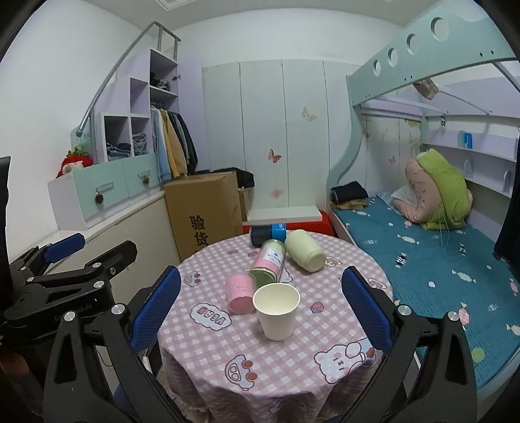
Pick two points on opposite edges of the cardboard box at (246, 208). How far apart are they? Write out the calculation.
True size ≈ 29.3 cm
Opposite edges: (246, 188), (246, 221)
Size in the image = 221 − 188 = 33 px
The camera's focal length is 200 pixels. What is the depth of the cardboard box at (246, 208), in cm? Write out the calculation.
Distance = focal length × true size / size in the image = 200 × 29.3 / 33 = 177.6 cm
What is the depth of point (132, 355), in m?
0.043
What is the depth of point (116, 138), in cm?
100.9
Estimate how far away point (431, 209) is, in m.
1.035
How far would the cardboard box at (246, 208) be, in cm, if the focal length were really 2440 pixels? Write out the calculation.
Distance = focal length × true size / size in the image = 2440 × 29.3 / 33 = 2166.4 cm
